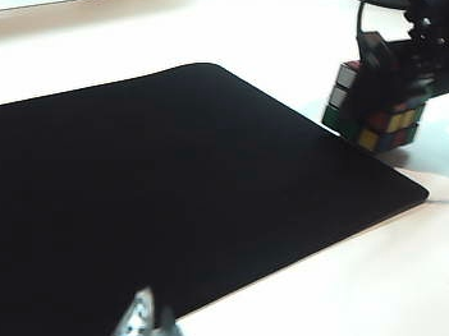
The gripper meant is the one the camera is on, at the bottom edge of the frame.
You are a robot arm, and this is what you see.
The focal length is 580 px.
Query: I want to know the distance between the gripper fingertips and the cube at (390,124). (in centimeters)
Result: 37.9 centimetres
